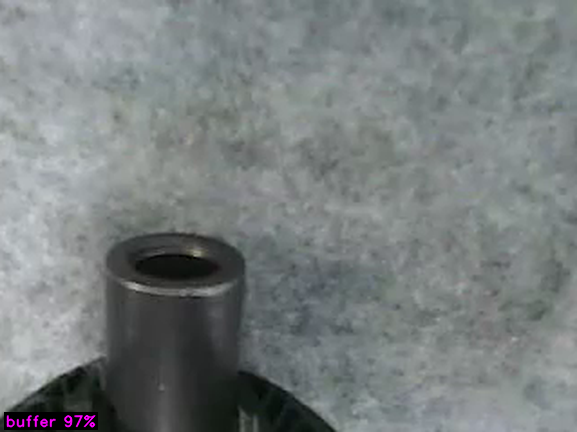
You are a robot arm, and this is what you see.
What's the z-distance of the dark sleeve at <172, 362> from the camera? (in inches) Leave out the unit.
4
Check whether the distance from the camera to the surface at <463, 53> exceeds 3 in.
yes
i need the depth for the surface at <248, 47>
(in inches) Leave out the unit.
4
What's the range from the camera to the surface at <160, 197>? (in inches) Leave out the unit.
4
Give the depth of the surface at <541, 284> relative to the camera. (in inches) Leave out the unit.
5
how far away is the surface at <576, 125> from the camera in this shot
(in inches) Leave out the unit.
4
